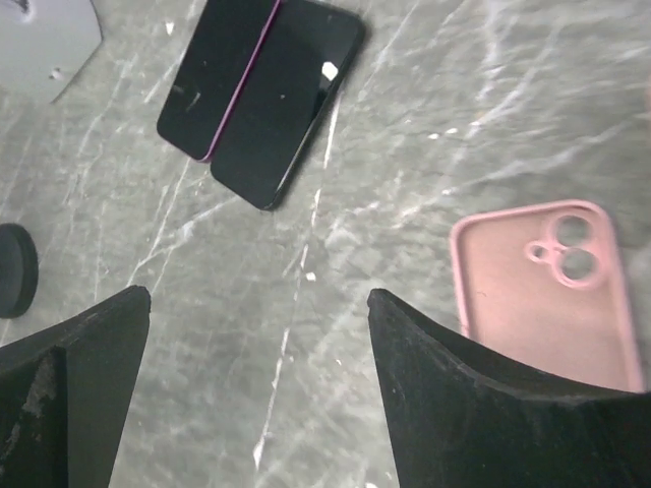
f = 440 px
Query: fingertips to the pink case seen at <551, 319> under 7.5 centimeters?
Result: nope
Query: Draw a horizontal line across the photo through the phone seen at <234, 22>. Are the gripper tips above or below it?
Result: below
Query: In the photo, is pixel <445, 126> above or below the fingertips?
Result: above
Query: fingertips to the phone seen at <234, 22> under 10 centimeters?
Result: nope
